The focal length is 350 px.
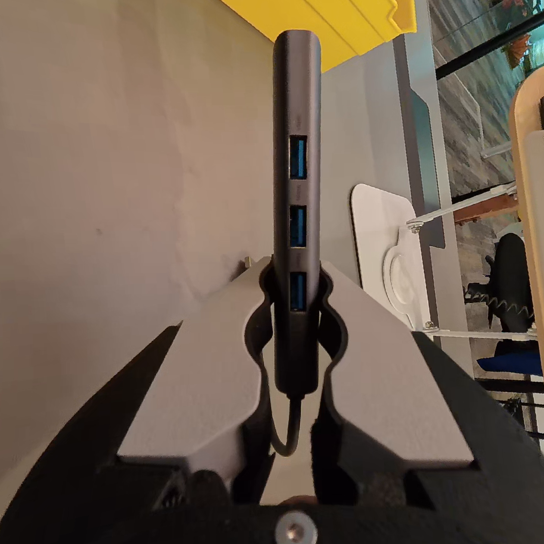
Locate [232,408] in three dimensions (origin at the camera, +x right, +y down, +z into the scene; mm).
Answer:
(-8, 29, 71)

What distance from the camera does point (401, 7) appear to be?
0.311 meters

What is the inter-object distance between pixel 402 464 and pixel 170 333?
0.210ft

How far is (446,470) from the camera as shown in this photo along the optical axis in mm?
58

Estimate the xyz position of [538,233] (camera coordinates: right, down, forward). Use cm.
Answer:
(22.8, -3.3, 28.5)

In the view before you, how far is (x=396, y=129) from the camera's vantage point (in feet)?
1.647

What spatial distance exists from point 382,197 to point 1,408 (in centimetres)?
40.6

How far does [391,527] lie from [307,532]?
12 mm

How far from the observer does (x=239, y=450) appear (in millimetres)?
68

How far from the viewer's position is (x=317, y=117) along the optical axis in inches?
4.19

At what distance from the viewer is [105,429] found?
0.068 meters

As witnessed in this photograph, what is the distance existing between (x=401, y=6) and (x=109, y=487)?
39.3 cm

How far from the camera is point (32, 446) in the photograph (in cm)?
15.9

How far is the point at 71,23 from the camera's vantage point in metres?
0.209

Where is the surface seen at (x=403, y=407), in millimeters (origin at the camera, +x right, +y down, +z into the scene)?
(28, 29, 70)

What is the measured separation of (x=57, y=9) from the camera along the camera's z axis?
20.5 cm
